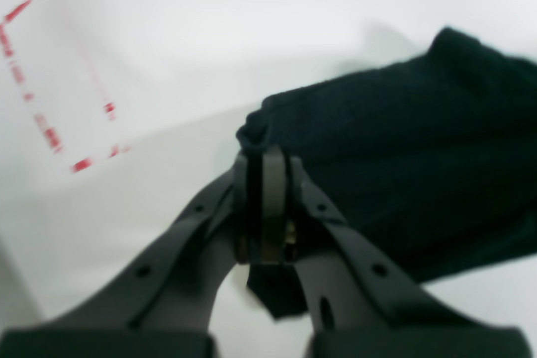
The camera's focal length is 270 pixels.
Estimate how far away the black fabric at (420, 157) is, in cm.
17.0
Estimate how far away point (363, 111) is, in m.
0.159
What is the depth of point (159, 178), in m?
0.247
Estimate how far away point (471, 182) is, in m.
0.159
